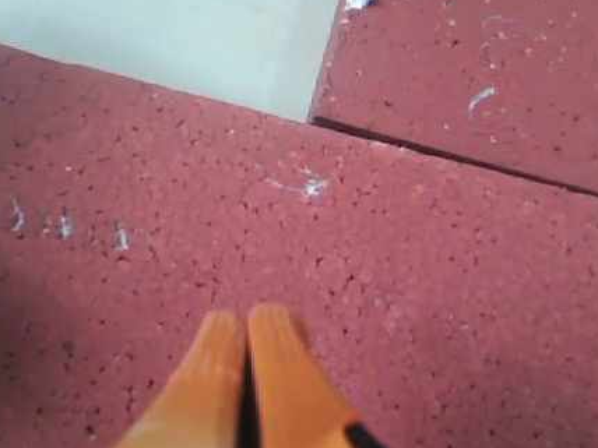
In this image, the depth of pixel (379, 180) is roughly 19.3 centimeters.
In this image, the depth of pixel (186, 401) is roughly 8.5 centimeters.
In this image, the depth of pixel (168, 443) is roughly 7.6 centimeters.
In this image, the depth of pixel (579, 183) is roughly 19.7 centimeters.
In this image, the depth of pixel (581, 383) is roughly 19.2 centimeters.
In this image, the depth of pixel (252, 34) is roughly 24.4 centimeters.
